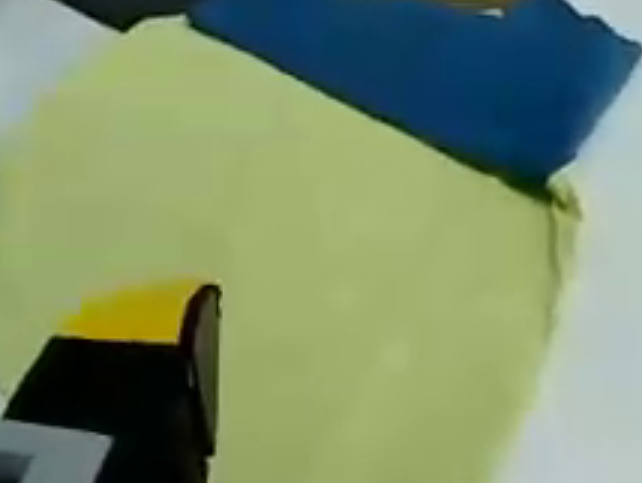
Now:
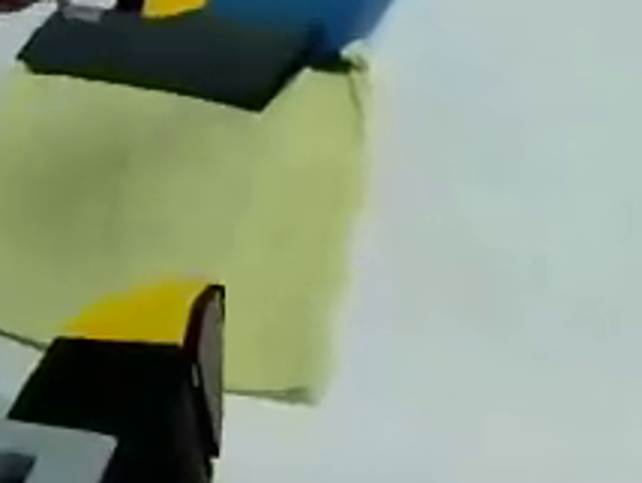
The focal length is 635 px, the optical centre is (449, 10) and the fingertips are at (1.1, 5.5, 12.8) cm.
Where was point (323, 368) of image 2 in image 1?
out of view
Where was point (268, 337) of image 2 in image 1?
out of view
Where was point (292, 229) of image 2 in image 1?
[433, 418]
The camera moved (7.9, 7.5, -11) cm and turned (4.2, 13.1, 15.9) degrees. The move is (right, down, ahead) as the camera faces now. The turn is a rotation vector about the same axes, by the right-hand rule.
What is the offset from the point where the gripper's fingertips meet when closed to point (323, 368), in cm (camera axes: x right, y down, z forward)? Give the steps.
In image 1: out of view, so can't triangulate
Estimated depth ≈ 25.4 cm
Right of the camera ≈ -5.8 cm
Down from the camera ≈ 16.4 cm
From the fingertips = (right, down, depth) - fingertips = (-5.8, 16.4, 25.4) - (1.1, 5.5, 12.8) = (-6.9, 10.9, 12.6) cm
If I closed now, would that point be between the fingertips? no
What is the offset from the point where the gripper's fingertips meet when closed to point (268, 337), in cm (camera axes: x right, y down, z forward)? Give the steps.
In image 1: out of view, so can't triangulate
Estimated depth ≈ 26.7 cm
Right of the camera ≈ -8.7 cm
Down from the camera ≈ 15.7 cm
From the fingertips = (right, down, depth) - fingertips = (-8.7, 15.7, 26.7) - (1.1, 5.5, 12.8) = (-9.8, 10.2, 13.9) cm
If I closed now, would that point be between the fingertips? no
